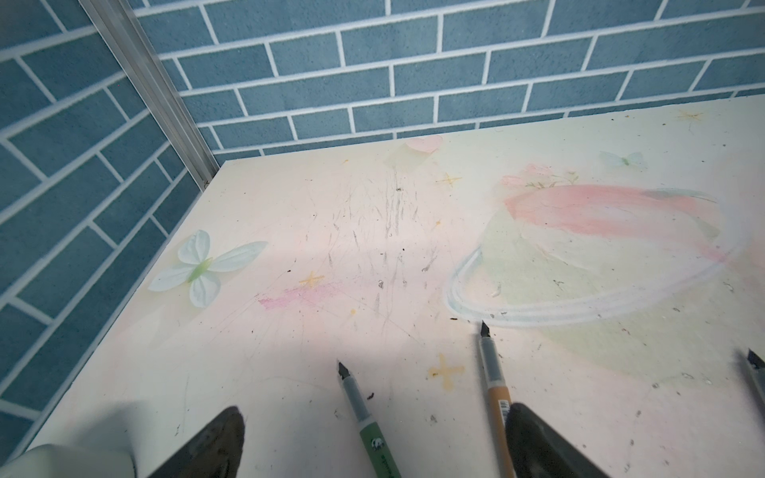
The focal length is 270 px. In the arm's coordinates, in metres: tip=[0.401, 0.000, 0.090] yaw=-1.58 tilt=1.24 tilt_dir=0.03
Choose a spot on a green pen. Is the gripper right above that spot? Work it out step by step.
Green pen: at (373, 438)
Where the gripper would land: (384, 461)
Gap right in the image ~ -0.006 m
Gap up in the image ~ 0.011 m
Image right, in the arm's axes = (cos(yaw), sin(yaw)) = (cos(-1.58), sin(-1.58)) = (-0.009, -1.000)
Image up, in the arm's axes = (-sin(yaw), cos(yaw)) = (1.000, -0.009)
Move = gap right * image right + gap up * image up = -0.006 * (-0.009, -1.000) + 0.011 * (1.000, -0.009) = (0.011, 0.006) m
Target = tip + move = (0.401, 0.000) + (0.011, 0.006) = (0.412, 0.006) m
Length of the move = sqrt(0.011**2 + 0.006**2) = 0.013 m
Lined up (within 0.02 m)? 0.013 < 0.02, so yes
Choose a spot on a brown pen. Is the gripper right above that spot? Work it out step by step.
Brown pen: at (494, 393)
Where the gripper would land: (384, 461)
Gap right in the image ~ 0.068 m
Gap up in the image ~ 0.030 m
Image right, in the arm's axes = (cos(yaw), sin(yaw)) = (cos(-1.58), sin(-1.58)) = (-0.009, -1.000)
Image up, in the arm's axes = (-sin(yaw), cos(yaw)) = (1.000, -0.009)
Move = gap right * image right + gap up * image up = 0.068 * (-0.009, -1.000) + 0.030 * (1.000, -0.009) = (0.029, -0.068) m
Target = tip + move = (0.401, 0.000) + (0.029, -0.068) = (0.430, -0.068) m
Length of the move = sqrt(0.029**2 + (-0.068)**2) = 0.074 m
Lined up (within 0.02 m)? 0.074 >= 0.02, so no
